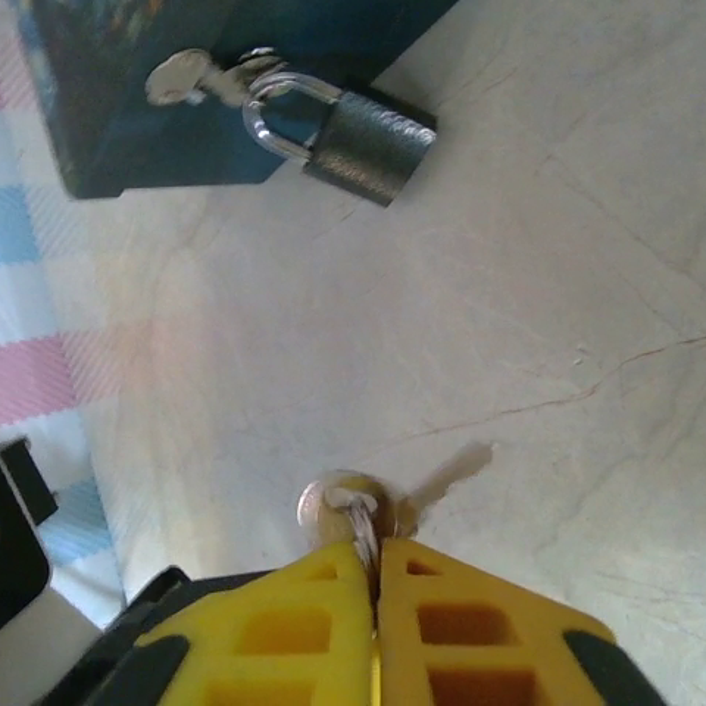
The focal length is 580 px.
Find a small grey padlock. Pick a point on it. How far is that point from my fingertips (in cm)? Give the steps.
Where the fingertips would meet: at (374, 572), depth ≈ 9.3 cm
Small grey padlock: at (366, 150), depth ≈ 15.9 cm
Forward = object depth - fingertip depth = 15.9 - 9.3 = 6.6 cm
Right of the fingertips ≈ -0.1 cm
Down from the fingertips ≈ -9.1 cm
Total distance = sqrt(forward^2 + right^2 + down^2) = sqrt(6.6^2 + (-0.1)^2 + (-9.1)^2) = 11.2 cm
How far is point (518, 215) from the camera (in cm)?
15.1
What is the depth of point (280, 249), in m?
0.24
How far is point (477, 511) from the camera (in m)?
0.18
